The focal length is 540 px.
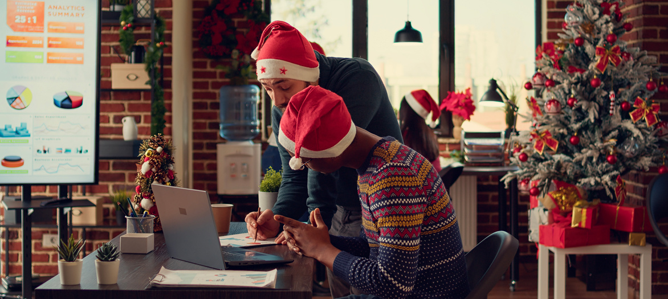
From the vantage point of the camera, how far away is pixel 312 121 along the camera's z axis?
1175 millimetres

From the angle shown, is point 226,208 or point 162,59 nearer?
point 226,208

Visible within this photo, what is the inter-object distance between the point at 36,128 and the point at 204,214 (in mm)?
1660

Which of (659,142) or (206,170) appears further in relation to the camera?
(206,170)

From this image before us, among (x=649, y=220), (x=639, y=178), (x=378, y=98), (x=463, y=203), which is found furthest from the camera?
(x=463, y=203)

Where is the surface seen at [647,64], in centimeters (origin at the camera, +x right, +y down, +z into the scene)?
(191, -52, 329)

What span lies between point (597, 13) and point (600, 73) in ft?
1.20

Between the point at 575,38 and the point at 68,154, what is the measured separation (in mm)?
2947

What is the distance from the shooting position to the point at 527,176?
140 inches

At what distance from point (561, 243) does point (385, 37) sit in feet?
7.60

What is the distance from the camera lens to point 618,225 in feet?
10.3

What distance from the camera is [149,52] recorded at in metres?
3.49

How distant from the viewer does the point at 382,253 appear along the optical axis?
3.84 ft

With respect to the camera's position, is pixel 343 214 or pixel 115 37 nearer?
pixel 343 214

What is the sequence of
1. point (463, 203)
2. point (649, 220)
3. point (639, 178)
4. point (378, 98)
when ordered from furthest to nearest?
point (463, 203) > point (639, 178) > point (649, 220) > point (378, 98)

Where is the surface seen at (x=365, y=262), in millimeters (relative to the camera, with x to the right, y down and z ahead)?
(70, 256, 1227)

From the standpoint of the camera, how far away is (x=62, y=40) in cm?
254

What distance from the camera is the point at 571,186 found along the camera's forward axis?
3.23 m

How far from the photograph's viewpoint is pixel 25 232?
240 centimetres

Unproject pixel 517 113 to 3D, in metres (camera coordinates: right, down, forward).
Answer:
(1.27, -0.25, 3.74)

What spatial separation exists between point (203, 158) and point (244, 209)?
54cm

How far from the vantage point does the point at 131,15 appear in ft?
11.4

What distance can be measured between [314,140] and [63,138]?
1812 mm
